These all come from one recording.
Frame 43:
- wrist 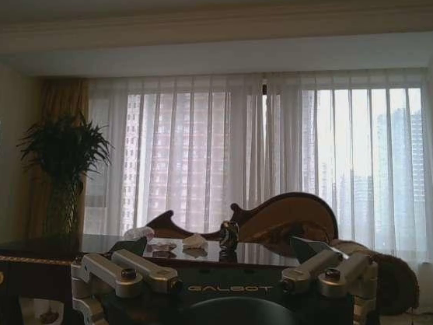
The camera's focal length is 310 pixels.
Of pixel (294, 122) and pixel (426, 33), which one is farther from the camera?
pixel (294, 122)

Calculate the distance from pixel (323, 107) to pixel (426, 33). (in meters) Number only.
1.06

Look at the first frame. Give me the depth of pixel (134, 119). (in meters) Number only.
3.38

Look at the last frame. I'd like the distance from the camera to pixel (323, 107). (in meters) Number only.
3.16

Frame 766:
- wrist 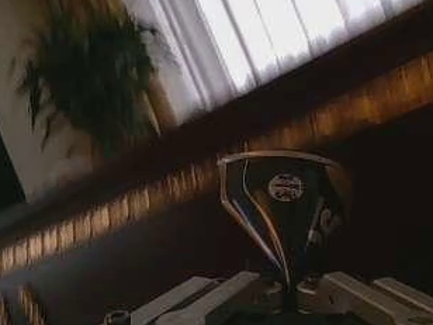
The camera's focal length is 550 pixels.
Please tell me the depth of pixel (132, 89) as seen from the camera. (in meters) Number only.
2.55

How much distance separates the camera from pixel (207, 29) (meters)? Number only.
3.01

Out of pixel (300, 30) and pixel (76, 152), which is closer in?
pixel (300, 30)

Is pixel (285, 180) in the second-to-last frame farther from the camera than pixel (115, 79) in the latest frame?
Yes

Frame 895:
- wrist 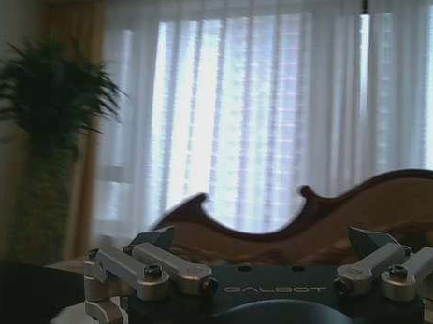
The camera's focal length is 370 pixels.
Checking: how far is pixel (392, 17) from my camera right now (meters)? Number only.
2.24

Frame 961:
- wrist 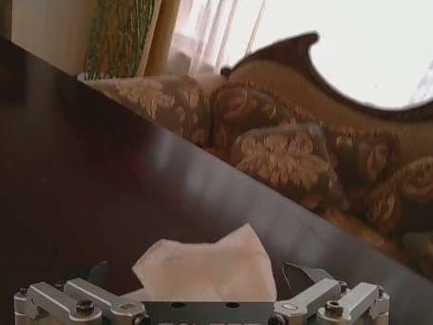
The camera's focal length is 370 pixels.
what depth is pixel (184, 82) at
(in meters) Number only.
1.49

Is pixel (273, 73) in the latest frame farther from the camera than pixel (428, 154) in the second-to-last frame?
No

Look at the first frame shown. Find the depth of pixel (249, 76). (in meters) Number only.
3.29

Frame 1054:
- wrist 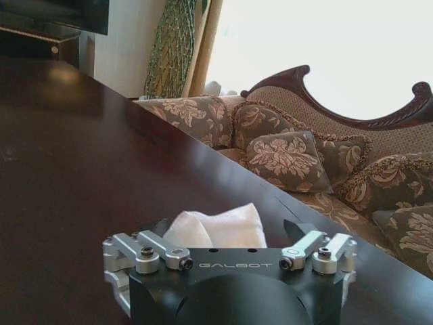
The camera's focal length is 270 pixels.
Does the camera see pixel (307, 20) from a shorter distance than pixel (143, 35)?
Yes

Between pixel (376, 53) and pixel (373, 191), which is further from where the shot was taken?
pixel (376, 53)

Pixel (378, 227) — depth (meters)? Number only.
1.06

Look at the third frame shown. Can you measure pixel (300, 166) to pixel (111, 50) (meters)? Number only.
1.78

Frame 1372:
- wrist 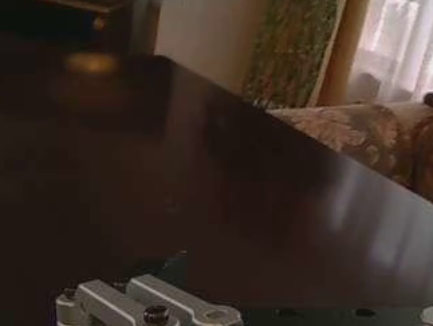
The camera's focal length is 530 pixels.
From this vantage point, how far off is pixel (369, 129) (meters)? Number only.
1.45

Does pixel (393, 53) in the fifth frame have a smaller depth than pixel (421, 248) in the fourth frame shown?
No

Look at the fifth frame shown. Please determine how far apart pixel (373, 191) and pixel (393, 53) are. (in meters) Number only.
0.71

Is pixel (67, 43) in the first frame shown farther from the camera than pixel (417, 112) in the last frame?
Yes

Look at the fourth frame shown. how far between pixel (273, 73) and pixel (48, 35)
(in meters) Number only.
1.69

